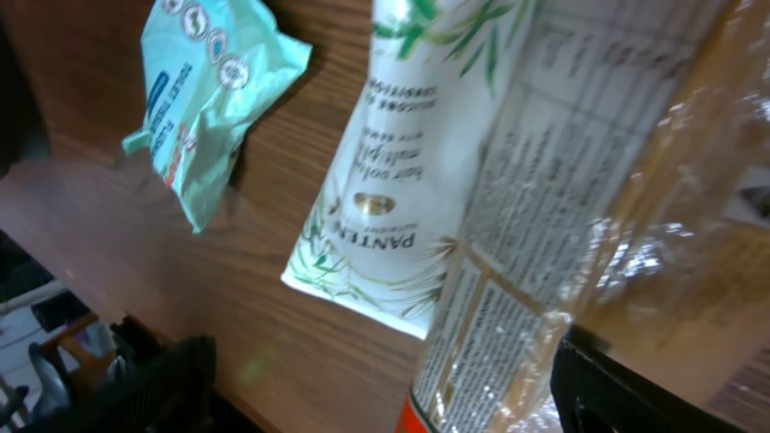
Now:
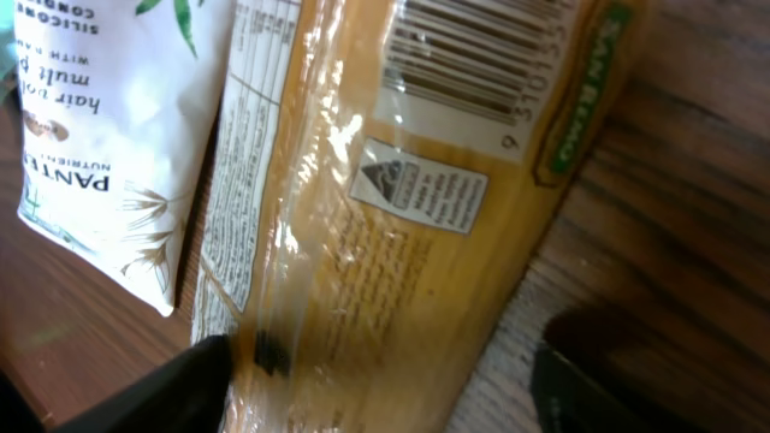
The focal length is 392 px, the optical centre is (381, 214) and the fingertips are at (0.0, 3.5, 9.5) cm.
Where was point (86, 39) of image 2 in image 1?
[425, 114]
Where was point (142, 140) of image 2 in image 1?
[447, 191]
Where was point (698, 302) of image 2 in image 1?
out of view
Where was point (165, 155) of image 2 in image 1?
[461, 199]
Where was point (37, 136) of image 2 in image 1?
[367, 213]
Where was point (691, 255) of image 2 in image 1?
out of view
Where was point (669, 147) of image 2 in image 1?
out of view
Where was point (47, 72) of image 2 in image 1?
[393, 155]
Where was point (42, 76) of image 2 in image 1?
[388, 159]
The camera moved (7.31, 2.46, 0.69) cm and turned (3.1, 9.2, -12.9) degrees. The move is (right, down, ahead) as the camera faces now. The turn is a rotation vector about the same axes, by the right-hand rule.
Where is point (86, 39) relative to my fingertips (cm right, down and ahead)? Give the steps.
Same point in image 1: (425, 114)
Lens distortion: small
With the camera's turn undone = (425, 114) rotated by (-3.1, -9.2, 12.9) degrees = (381, 142)
Shift in x = 381 - 86 = 295 px
Pixels from centre = 381 - 381 = 0 px
Depth = (focal length * move right - pixels from centre * move ahead) / shift = (392 * 7.31 - 0 * 0.69) / 295 = (2865.52 - 0) / 295 = 2865.52 / 295 = 9.7 cm
Right of the camera = (x - centre x) * depth / focal length = (86 - 381) * 9.7 / 392 = -7.3 cm
Down from the camera = (y - centre y) * depth / focal length = (39 - 214) * 9.7 / 392 = -4.3 cm
Offset = (right, down, depth) - fingertips = (-7.3, -4.3, 9.7) - (0.0, 3.5, 9.5) = (-7.3, -7.8, 0.2) cm
Between the fingers? no
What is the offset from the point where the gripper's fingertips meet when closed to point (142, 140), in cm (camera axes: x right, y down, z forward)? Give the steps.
Same point in image 1: (447, 191)
Lens distortion: small
With the camera's turn undone = (447, 191) rotated by (-3.1, -9.2, 12.9) degrees = (385, 220)
Shift in x = 385 - 142 = 243 px
Pixels from centre = 385 - 381 = 4 px
Depth = (focal length * move right - pixels from centre * move ahead) / shift = (392 * 7.31 - 4 * 0.69) / 243 = (2865.52 - 2.76) / 243 = 2862.76 / 243 = 11.8 cm
Right of the camera = (x - centre x) * depth / focal length = (142 - 381) * 11.8 / 392 = -7.2 cm
Down from the camera = (y - centre y) * depth / focal length = (140 - 214) * 11.8 / 392 = -2.2 cm
Offset = (right, down, depth) - fingertips = (-7.2, -2.2, 11.8) - (0.0, 3.5, 9.5) = (-7.2, -5.7, 2.3) cm
Between the fingers? no
